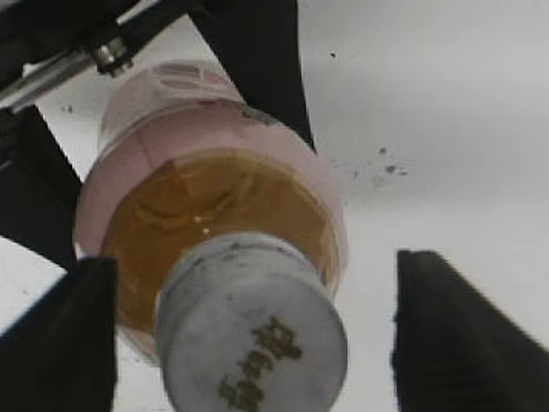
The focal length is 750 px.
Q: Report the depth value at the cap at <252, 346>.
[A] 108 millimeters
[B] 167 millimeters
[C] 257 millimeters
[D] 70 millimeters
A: [A]
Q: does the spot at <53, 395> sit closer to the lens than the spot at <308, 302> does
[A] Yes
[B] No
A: [A]
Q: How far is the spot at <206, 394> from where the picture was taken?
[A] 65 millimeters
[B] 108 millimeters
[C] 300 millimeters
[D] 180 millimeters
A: [B]
